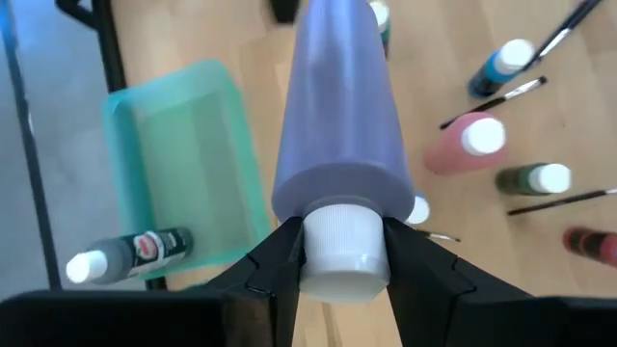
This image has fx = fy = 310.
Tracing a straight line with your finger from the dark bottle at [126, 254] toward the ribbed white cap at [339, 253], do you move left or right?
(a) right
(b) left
a
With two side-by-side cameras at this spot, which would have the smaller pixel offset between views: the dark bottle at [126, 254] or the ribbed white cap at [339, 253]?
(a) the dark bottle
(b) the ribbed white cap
a
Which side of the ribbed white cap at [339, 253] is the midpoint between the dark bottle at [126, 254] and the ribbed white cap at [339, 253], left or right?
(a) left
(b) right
a
